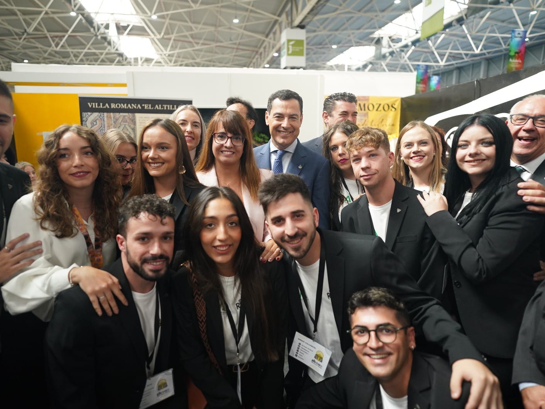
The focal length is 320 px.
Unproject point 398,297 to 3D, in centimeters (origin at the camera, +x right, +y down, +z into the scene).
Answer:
(74, 55, 193)

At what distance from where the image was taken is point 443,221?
2.05 m

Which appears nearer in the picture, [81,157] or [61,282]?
[61,282]

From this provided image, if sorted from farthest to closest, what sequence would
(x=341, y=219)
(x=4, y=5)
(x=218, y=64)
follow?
(x=218, y=64) > (x=4, y=5) > (x=341, y=219)

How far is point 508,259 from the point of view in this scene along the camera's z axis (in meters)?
1.89

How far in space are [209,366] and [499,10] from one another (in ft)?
52.2

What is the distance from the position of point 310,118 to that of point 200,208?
204 inches

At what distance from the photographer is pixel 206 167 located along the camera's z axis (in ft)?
9.50

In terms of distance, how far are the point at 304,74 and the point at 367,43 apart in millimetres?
10957

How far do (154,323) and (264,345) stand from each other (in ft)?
2.36

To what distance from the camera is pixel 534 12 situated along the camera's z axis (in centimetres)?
1175

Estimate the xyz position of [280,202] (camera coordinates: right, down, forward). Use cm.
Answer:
(5, -1, 199)

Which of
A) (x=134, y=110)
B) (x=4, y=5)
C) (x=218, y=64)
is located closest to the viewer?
(x=134, y=110)

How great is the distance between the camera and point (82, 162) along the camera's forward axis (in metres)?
2.08

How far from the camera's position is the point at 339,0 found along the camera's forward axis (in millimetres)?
11051

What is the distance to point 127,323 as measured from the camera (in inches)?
73.6

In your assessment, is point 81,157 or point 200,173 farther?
point 200,173

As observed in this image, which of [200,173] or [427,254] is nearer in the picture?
[427,254]

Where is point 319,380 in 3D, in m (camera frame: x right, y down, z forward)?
(0.30, 1.14, 2.09)

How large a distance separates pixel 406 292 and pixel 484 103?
4843mm

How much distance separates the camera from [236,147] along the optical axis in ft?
8.88

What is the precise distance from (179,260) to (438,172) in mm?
2505

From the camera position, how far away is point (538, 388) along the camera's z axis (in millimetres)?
1662
